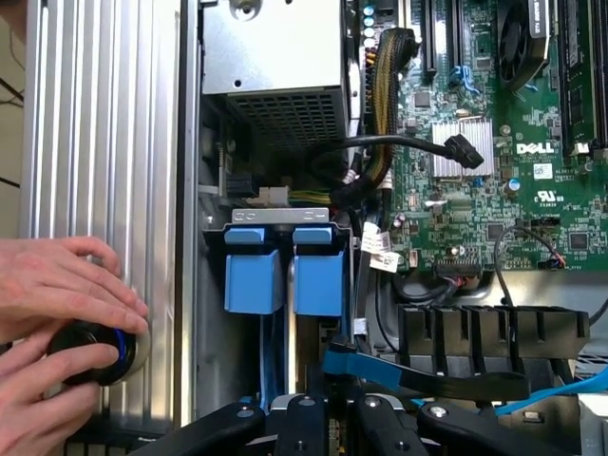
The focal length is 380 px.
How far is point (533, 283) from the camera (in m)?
0.292
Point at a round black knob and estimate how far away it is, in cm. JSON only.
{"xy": [79, 332], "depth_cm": 29.5}
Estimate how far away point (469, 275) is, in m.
0.282
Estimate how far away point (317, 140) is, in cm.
22.9
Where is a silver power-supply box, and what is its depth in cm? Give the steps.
Position in the image: (275, 59)
Edges: (203, 76), (346, 76)
Size in pixels = 346 - 203 = 143 px
True size: about 6.4 cm
Distance from the camera = focal length * true size / size in pixels = 380 * 6.4 / 143 = 17.0 cm
